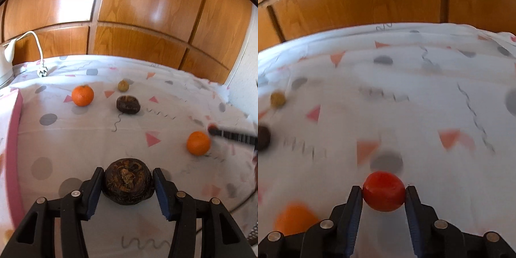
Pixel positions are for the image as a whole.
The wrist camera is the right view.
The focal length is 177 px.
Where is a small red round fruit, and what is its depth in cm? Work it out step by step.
Position in the image: (384, 195)
Edge pixels: (383, 171), (383, 212)
Size in pixels = 212 - 171 = 41 px
Real size ≈ 2.8 cm
Depth = focal length × real size / size in pixels = 177 × 2.8 / 41 = 12.1 cm
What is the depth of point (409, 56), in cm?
23.8
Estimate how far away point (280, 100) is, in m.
0.221
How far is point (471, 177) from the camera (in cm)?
14.4
